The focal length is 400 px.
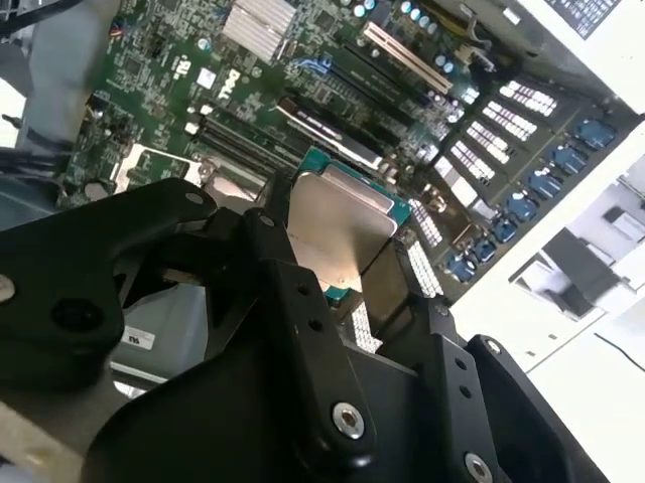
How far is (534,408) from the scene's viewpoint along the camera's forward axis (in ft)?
0.305

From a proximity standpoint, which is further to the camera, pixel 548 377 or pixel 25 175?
pixel 548 377

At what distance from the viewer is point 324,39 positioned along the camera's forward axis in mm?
318

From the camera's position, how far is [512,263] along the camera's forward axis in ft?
0.860

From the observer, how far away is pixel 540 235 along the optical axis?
250 mm

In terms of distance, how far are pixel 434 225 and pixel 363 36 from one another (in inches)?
6.44

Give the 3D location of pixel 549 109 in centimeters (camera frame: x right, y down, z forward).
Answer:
(15.8, -9.1, 27.3)

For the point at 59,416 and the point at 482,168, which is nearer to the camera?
the point at 59,416

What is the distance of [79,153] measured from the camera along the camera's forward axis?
358 mm

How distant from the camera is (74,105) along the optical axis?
349 mm

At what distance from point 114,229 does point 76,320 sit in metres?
0.024

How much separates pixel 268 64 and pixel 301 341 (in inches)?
11.99

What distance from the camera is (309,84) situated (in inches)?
13.20

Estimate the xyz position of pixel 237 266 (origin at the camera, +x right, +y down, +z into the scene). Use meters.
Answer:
(-0.022, 0.007, 0.104)

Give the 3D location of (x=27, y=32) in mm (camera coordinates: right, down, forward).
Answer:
(-236, -167, 317)

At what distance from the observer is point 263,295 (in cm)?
8.6

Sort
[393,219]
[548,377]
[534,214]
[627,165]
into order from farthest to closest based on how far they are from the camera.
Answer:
[548,377] → [534,214] → [627,165] → [393,219]

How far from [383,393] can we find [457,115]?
33.0 centimetres

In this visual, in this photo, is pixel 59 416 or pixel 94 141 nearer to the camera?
pixel 59 416

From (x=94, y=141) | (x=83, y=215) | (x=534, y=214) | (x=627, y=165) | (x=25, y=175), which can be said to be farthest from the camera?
(x=25, y=175)

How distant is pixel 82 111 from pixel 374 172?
0.265 meters

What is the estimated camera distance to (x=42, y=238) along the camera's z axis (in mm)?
71
